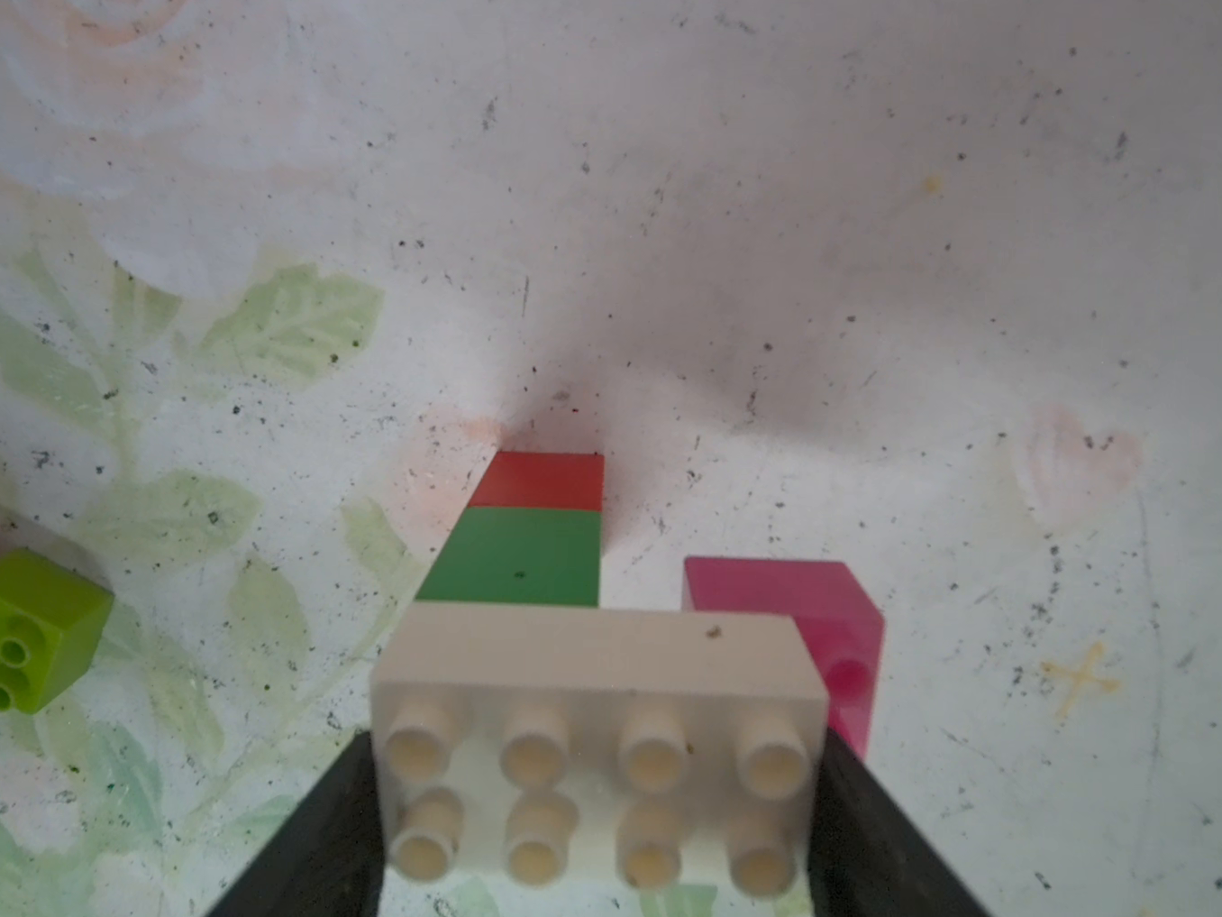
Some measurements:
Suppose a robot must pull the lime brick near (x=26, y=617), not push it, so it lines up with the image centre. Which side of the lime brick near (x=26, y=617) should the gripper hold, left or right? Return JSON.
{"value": "right"}
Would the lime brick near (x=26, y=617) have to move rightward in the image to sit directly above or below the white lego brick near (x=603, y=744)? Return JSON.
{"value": "yes"}
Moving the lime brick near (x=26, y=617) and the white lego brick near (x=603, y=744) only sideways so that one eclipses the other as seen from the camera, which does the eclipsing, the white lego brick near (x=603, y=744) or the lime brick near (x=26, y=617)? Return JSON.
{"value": "the white lego brick"}
